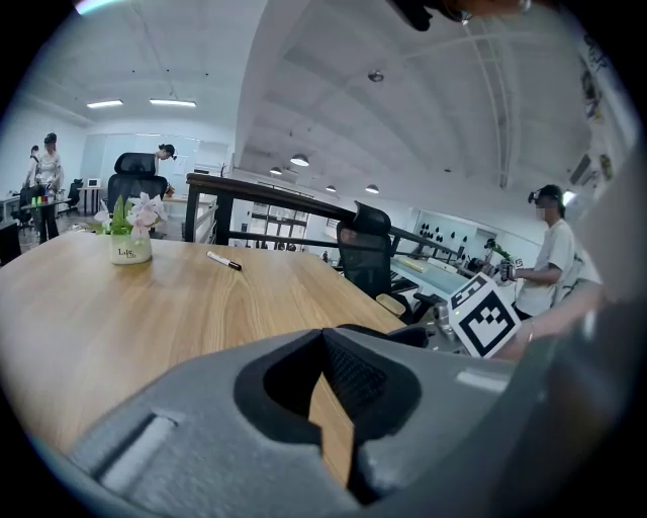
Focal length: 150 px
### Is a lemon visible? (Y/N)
N.

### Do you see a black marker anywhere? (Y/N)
Y.

